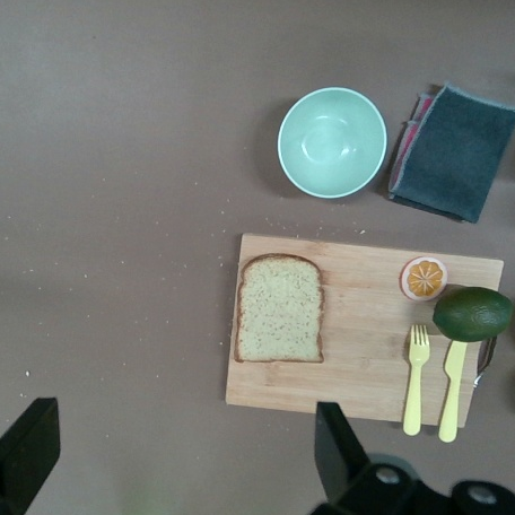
Prompt: the depth at the bread at pixel 280,295? Measure in inches.
Response: 21.5 inches.

Prompt: What's the distance from the claw tips to the wooden cutting board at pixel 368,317? Measure in inches.
Response: 17.6 inches.

Prompt: Where does the bread at pixel 280,295 sit laterally compared with the fingertips? Measure in inches.
Response: 3.5 inches to the right.

